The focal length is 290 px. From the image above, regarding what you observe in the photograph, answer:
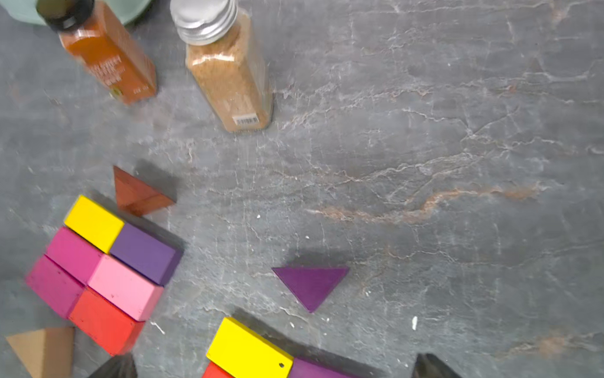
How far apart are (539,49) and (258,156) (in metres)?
0.260

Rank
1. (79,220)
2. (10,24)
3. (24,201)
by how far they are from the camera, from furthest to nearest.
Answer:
(10,24), (24,201), (79,220)

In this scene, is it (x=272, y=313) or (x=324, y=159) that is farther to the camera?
(x=324, y=159)

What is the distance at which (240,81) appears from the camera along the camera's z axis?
0.720 feet

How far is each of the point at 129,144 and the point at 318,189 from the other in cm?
20.5

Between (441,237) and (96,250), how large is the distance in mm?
296

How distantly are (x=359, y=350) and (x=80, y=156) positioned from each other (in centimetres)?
33.0

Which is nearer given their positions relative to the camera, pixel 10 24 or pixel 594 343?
pixel 594 343

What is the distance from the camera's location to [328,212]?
0.252m

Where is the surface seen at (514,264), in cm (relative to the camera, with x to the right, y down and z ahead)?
(15.3, 5.2, 22.7)

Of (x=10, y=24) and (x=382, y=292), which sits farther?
(x=10, y=24)

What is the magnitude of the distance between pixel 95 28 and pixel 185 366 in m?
0.271

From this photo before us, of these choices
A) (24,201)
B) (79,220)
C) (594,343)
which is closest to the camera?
(594,343)

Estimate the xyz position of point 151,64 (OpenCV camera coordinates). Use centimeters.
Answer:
(-16.5, -12.7, 30.9)

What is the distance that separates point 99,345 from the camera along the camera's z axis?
23.3 cm

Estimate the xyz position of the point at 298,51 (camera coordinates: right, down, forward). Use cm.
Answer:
(-0.6, -13.2, 30.9)

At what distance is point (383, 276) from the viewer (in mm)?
232

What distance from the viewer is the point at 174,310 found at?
238 millimetres

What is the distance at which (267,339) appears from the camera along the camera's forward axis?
0.736 ft

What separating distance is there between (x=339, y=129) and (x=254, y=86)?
8.8cm

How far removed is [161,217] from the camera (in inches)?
10.47

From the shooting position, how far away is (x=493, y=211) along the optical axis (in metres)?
0.240

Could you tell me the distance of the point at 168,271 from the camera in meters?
0.239
